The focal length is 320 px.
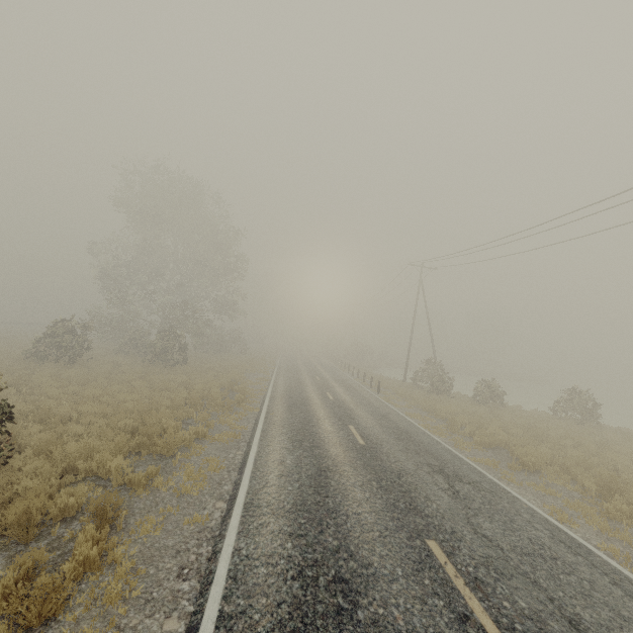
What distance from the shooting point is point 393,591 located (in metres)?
4.70

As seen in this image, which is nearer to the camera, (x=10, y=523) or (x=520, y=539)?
(x=10, y=523)

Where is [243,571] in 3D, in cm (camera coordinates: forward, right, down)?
(485, -110, 384)

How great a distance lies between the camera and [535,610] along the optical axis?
184 inches

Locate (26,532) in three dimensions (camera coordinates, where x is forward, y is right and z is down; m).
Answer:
(5.19, -4.67, 3.49)

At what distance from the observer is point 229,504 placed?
22.5 feet

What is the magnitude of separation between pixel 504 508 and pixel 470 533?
2.03 m

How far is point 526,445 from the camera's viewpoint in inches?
545

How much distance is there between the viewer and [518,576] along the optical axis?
534 cm

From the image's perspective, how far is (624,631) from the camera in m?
4.52

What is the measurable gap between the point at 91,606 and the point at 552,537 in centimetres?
833

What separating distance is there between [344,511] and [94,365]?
20044mm

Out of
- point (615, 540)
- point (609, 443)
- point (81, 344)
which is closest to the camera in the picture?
point (615, 540)

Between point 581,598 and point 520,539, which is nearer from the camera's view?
point 581,598

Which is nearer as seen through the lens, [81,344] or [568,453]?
[568,453]

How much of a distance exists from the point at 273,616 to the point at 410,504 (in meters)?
4.19

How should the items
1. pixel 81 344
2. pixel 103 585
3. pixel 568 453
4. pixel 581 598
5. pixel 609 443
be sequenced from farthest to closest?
pixel 81 344
pixel 609 443
pixel 568 453
pixel 581 598
pixel 103 585

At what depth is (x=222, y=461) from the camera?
29.4 feet

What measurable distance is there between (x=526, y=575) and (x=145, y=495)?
7.31 metres
